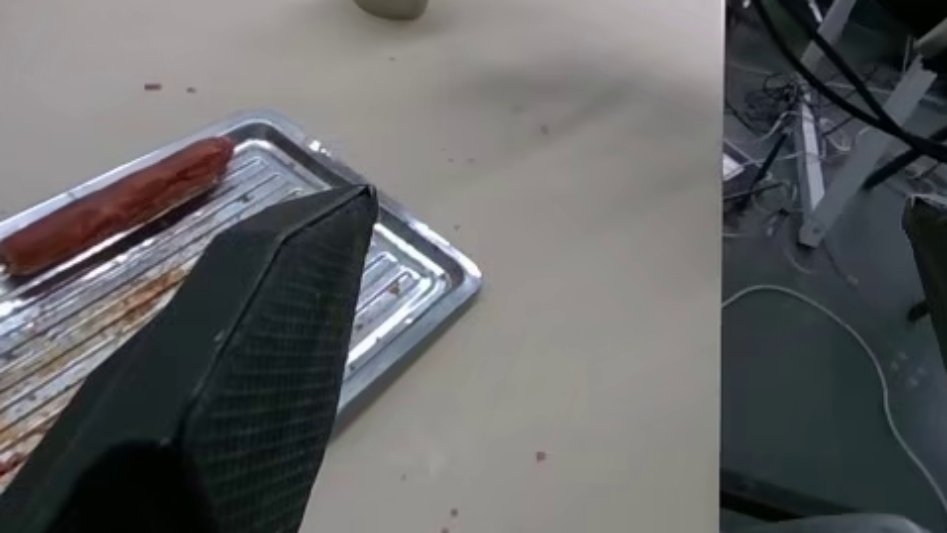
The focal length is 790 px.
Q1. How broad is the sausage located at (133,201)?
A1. 18mm.

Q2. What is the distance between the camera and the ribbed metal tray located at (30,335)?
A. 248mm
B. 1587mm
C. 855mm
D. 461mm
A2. A

